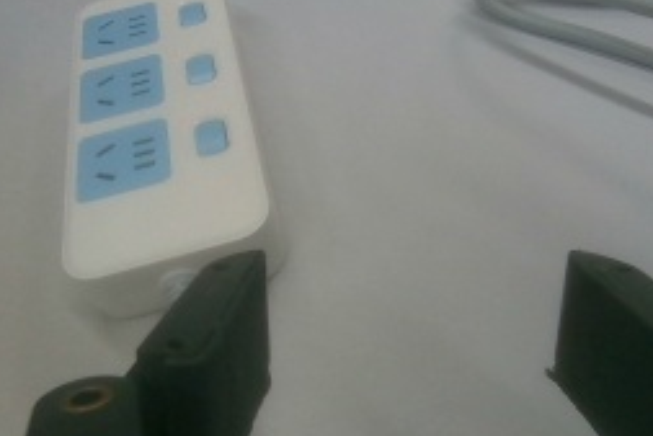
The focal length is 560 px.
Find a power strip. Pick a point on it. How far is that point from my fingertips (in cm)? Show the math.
Where the fingertips would meet: pixel (410, 285), depth ≈ 11.2 cm
Power strip: pixel (171, 207), depth ≈ 19.1 cm
Ahead = object depth - fingertip depth = 19.1 - 11.2 = 7.9 cm
Right of the fingertips ≈ -7.5 cm
Down from the fingertips ≈ -2.2 cm
Straight-line distance = sqrt(ahead^2 + right^2 + down^2) = sqrt(7.9^2 + (-7.5)^2 + (-2.2)^2) = 11.1 cm
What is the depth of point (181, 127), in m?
0.21
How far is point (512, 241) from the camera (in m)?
0.21
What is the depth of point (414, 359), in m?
0.18
